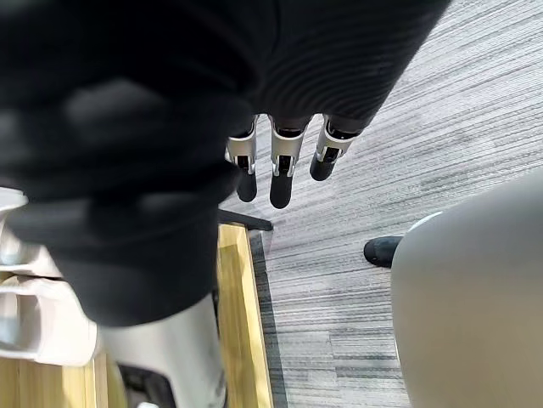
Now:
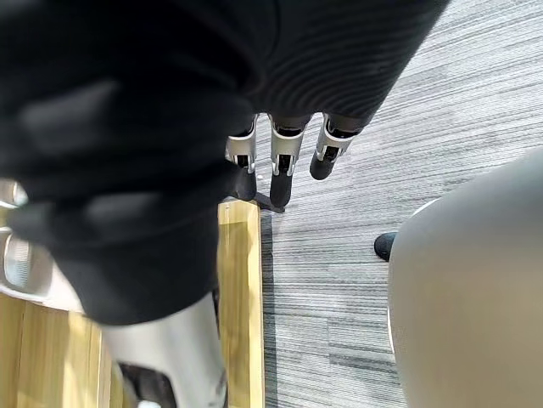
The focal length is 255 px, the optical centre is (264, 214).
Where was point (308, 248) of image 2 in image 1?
[301, 262]
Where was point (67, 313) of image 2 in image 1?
[60, 367]
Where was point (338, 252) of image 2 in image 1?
[331, 263]
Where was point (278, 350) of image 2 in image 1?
[284, 370]
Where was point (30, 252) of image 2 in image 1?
[19, 307]
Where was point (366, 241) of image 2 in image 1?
[356, 249]
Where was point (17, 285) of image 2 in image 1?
[7, 342]
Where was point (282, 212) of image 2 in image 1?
[271, 229]
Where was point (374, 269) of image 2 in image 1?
[367, 275]
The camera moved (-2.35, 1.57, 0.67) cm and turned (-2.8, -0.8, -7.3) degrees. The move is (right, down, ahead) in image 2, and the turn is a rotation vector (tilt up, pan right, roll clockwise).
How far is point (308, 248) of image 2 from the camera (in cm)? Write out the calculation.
Match in image 1: (301, 262)
Lens distortion: small
With the camera's turn undone = (301, 262) rotated by (2.8, 0.8, 7.3) degrees = (299, 254)
Parallax in x = 299 − 308 = -9 px, too small to triangulate
Estimated depth ≈ 63.5 cm
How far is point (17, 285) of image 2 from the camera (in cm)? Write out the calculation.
Match in image 1: (7, 342)
Lens distortion: too large to triangulate
Estimated depth ≈ 30.5 cm
